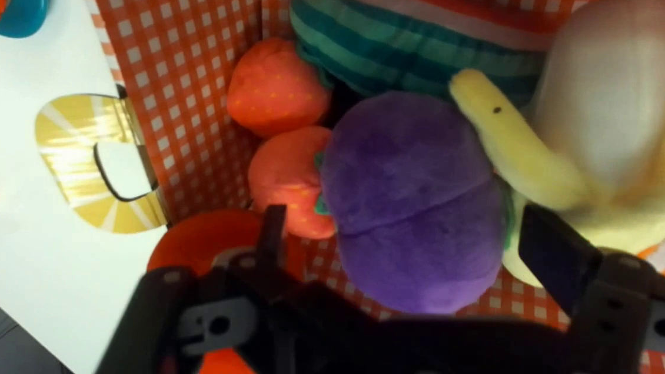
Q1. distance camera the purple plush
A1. About 14.6 cm.

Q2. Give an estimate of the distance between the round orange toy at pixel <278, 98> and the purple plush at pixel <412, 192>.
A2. Roughly 8.7 cm in a straight line.

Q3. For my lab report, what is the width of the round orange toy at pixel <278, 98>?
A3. It's about 4.7 cm across.

